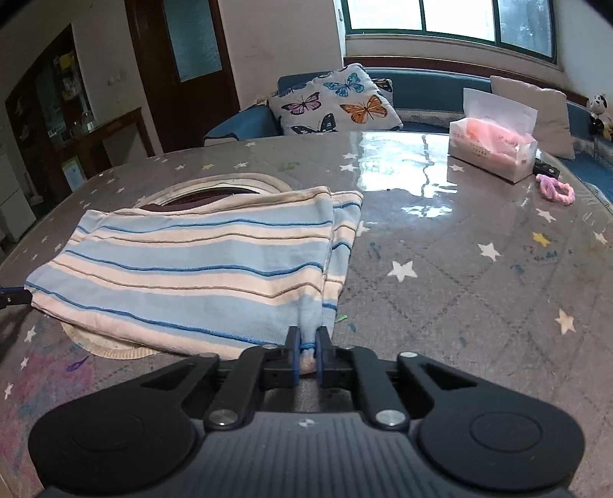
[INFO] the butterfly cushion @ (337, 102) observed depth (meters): 1.30
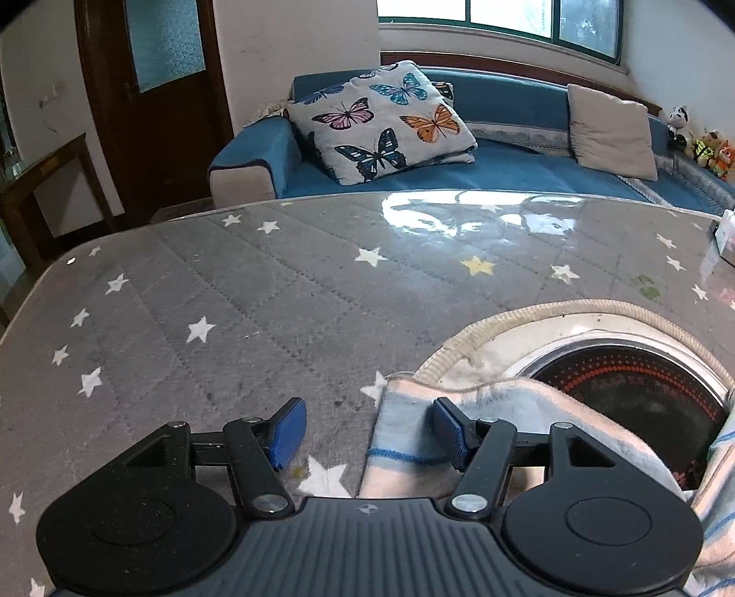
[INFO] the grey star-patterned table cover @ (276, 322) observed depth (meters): 0.22
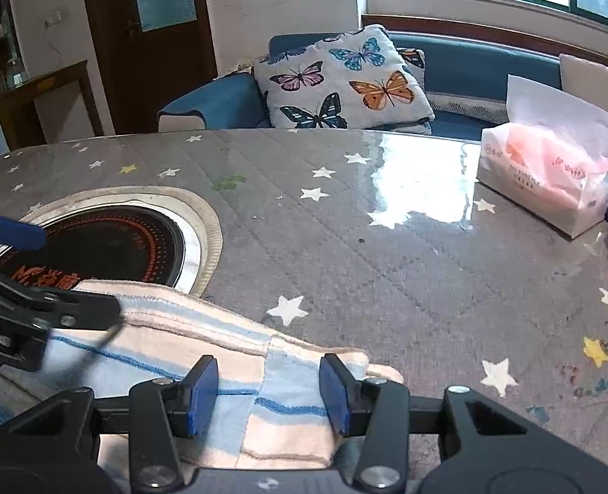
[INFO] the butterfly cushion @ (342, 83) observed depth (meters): 1.34
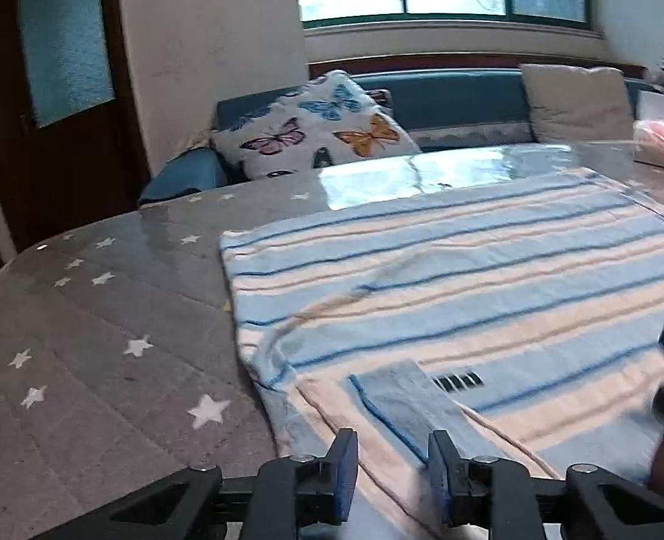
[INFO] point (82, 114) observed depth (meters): 1.96
